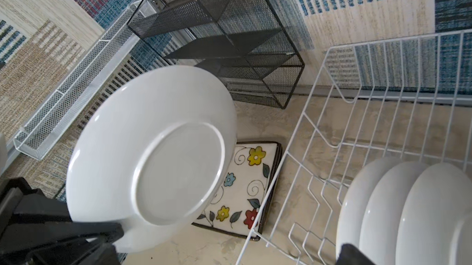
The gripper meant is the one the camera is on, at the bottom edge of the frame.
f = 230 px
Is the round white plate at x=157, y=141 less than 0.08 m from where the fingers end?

No.

